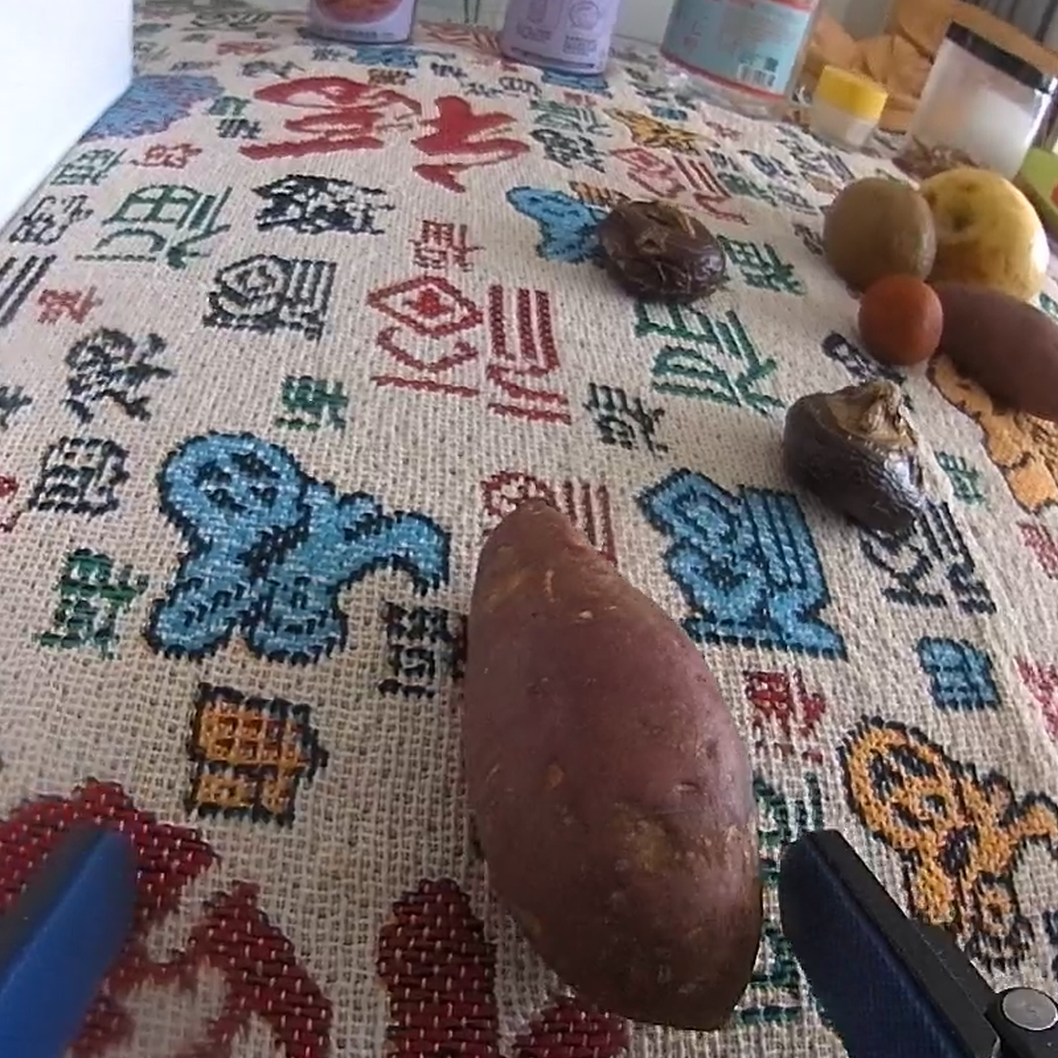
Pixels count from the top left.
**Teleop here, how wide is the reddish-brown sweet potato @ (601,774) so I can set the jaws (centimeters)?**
about 3.8 centimeters

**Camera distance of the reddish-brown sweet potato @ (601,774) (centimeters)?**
about 9.6 centimeters

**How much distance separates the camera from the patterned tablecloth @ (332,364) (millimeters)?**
about 192 millimeters

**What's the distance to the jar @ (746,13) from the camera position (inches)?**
about 14.0 inches

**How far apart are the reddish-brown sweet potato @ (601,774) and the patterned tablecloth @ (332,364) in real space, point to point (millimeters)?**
about 133 millimeters

